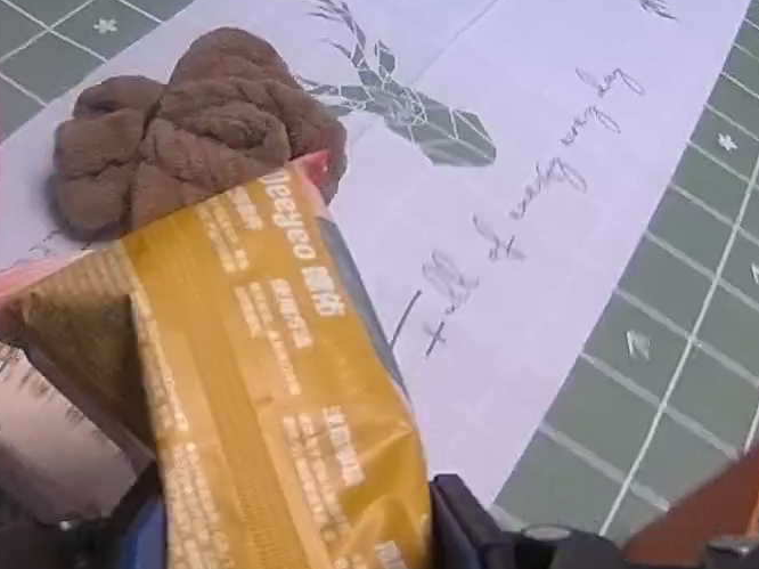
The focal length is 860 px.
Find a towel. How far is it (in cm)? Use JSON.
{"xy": [185, 141], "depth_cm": 35.7}
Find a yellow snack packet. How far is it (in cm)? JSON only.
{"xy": [276, 432], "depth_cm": 12.9}
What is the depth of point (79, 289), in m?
0.144
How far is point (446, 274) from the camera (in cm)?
40.5
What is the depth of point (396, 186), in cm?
43.2
